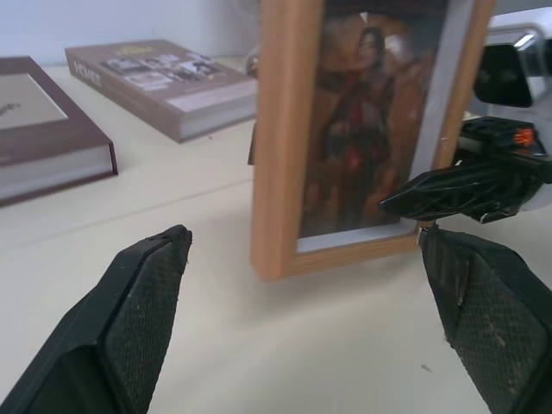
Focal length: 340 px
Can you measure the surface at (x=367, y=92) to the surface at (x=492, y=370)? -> around 12.9 centimetres
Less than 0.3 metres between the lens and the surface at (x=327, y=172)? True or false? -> true
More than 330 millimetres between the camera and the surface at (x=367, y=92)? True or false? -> false
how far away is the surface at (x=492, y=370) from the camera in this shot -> around 6.9 centimetres
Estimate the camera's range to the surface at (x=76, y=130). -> around 29.8 centimetres
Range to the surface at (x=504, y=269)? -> around 7.0 centimetres
